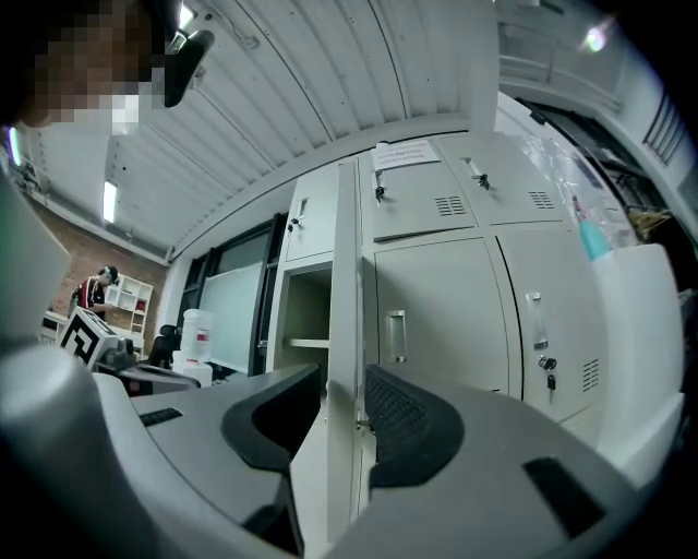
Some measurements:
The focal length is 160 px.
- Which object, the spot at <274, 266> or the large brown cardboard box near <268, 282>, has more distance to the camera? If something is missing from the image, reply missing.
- missing
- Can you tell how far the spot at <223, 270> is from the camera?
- about 2.37m
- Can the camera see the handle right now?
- yes
